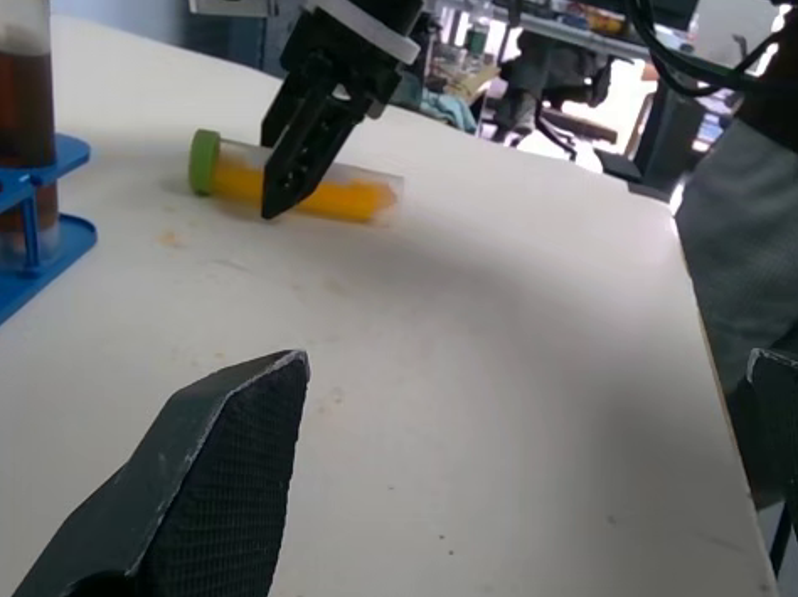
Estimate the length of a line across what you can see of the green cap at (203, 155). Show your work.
Actual size ≈ 3.5 cm
Edges: (197, 194), (208, 129)
Apparent size = √((208 − 197)² + (194 − 129)²) = 66 px
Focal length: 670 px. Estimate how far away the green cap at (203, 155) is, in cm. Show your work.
Distance from the camera = focal length × actual size / apparent size = 670 × 3.5 / 66 = 35.5 cm
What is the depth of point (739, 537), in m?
0.232
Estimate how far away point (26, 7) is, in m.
0.225
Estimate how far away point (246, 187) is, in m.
0.367
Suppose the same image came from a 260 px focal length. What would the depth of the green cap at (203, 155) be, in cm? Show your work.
Distance from the camera = focal length × actual size / apparent size = 260 × 3.5 / 66 = 13.8 cm
